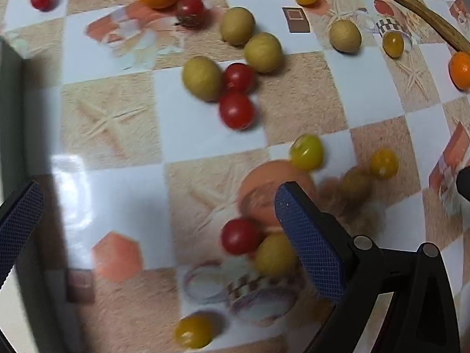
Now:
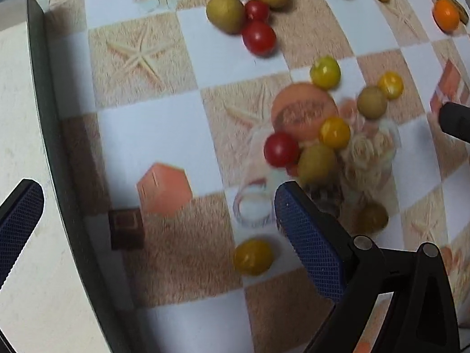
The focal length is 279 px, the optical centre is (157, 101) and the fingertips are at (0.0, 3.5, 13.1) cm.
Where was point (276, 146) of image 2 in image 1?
[235, 233]
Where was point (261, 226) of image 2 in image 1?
[210, 302]
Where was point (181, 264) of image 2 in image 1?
[127, 323]
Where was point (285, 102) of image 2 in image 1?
[255, 183]
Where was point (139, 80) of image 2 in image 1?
[105, 146]
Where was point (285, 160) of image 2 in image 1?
[242, 248]
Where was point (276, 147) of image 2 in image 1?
[234, 234]
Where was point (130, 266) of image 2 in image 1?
[81, 318]
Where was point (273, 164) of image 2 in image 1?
[229, 250]
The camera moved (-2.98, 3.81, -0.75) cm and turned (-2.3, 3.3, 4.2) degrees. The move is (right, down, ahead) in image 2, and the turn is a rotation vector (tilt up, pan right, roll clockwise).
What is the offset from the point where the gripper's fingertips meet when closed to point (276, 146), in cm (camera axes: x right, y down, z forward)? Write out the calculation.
Match in image 1: (235, 233)
Lens distortion: too large to triangulate
Depth: about 14.5 cm
Right of the camera: about 6.7 cm
Down from the camera: about 2.5 cm
Offset = (right, down, depth) - fingertips = (6.7, 2.5, 14.5) - (0.0, 3.5, 13.1) = (6.7, -1.0, 1.4) cm
Is that point where the fingertips would close? no
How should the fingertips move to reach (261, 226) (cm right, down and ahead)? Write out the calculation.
Match in image 1: (210, 302)
Lens distortion: too large to triangulate
Depth: about 14.6 cm
Right of the camera: about 6.2 cm
Down from the camera: about 7.4 cm
Offset = (right, down, depth) - fingertips = (6.2, 7.4, 14.6) - (0.0, 3.5, 13.1) = (6.2, 3.9, 1.5) cm
Is that point where the fingertips would close? no
